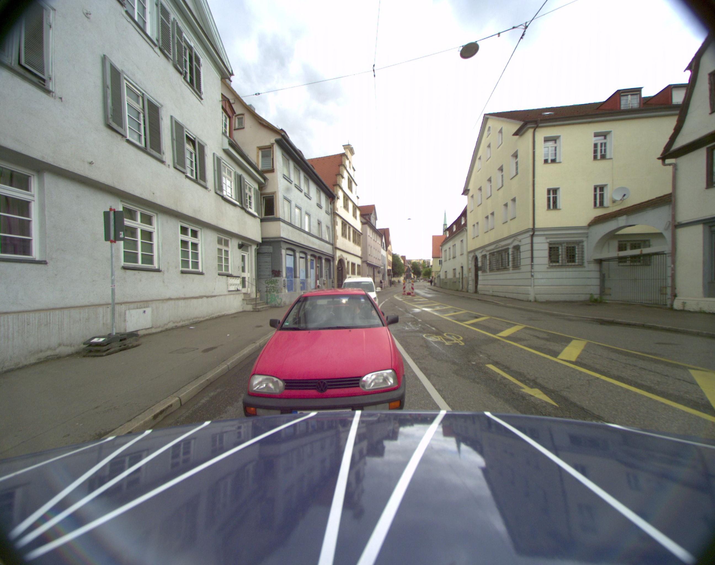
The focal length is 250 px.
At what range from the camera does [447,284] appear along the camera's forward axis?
1487 inches

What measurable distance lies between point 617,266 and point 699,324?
8309 mm

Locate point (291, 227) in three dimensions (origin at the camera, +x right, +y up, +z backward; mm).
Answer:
(-4159, 3600, -15583)

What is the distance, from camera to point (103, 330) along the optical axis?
5559 millimetres

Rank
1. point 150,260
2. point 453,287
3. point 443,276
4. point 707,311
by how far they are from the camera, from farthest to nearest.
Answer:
point 443,276
point 453,287
point 707,311
point 150,260

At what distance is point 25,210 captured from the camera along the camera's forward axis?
4468mm

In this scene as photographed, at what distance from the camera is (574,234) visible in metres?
15.2

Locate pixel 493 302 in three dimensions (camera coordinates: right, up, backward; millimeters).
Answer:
(8987, -1134, -16788)

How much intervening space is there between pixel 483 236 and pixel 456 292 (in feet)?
25.8

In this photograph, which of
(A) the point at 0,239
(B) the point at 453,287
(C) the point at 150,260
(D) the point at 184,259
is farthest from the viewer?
(B) the point at 453,287

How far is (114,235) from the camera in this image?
5143 millimetres

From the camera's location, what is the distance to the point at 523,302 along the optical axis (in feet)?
52.5

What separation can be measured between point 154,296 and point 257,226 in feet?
23.6

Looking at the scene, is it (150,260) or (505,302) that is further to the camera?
(505,302)

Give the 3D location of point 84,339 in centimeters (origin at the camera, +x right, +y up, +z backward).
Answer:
(-565, -111, -518)

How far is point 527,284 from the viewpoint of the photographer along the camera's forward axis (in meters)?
16.0

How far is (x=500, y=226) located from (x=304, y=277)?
15.4m

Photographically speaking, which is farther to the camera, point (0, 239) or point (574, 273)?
point (574, 273)

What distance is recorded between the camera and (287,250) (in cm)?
1487

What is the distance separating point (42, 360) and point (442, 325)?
384 inches

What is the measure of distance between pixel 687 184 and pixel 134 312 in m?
19.8

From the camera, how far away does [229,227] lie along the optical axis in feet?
34.5

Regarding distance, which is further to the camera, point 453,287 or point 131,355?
point 453,287
